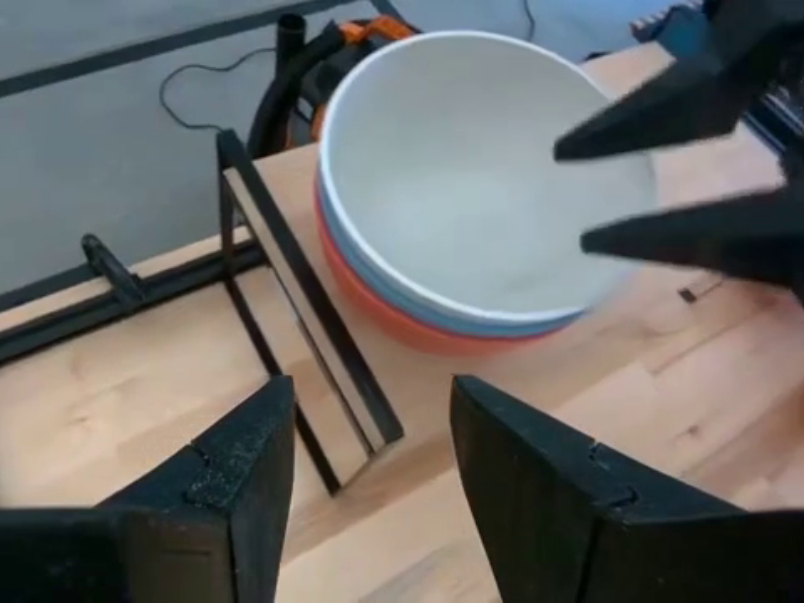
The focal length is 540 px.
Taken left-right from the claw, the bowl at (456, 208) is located 2.5 inches right.
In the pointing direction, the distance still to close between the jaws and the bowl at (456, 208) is 8.3 inches.
